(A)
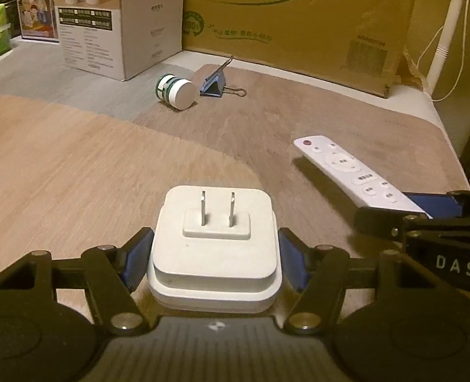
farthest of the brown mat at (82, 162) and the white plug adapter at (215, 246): the brown mat
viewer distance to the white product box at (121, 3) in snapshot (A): 27 cm
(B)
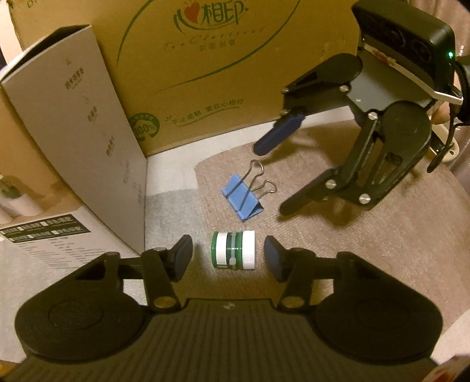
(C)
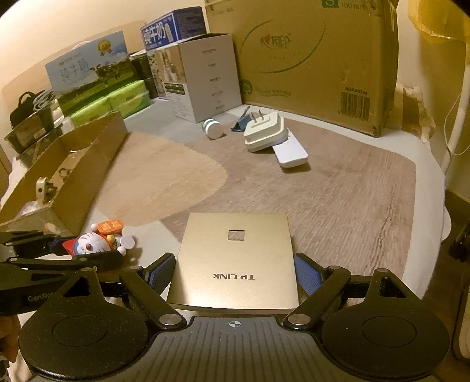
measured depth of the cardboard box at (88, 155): 30 cm
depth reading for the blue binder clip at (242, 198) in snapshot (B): 20 cm
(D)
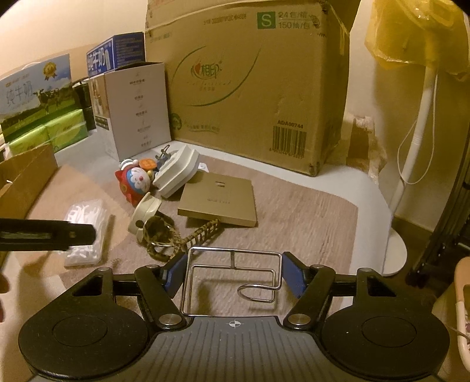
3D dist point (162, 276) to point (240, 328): 6 cm
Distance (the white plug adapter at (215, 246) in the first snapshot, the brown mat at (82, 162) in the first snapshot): 16 cm
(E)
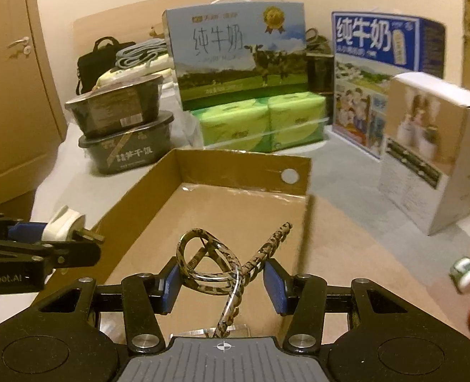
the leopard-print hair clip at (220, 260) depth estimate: 14 cm
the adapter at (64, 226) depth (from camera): 16 cm
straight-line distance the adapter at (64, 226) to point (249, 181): 28 cm
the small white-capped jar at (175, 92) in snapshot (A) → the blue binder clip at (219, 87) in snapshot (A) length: 6 cm
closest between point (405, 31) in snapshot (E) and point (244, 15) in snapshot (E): point (405, 31) in snapshot (E)
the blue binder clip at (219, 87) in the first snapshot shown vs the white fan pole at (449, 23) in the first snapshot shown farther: the white fan pole
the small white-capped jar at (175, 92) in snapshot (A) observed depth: 28 cm
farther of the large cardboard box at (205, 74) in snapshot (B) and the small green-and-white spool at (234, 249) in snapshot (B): the large cardboard box
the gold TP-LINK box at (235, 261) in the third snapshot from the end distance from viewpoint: 13 cm
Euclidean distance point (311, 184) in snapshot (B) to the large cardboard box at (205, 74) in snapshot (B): 15 cm
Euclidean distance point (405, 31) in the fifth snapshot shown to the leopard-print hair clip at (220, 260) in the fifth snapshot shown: 42 cm
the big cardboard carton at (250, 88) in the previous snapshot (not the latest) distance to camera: 30 cm
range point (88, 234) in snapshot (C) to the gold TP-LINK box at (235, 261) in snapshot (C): 15 cm
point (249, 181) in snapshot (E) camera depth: 39 cm
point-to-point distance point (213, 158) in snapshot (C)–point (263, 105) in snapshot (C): 22 cm
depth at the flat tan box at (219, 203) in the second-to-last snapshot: 25 cm
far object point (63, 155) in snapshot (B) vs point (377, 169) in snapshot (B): point (377, 169) in snapshot (B)
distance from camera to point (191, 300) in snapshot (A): 12 cm
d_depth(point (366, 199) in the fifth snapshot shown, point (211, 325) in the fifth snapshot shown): 14 cm
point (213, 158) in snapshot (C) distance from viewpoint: 33 cm
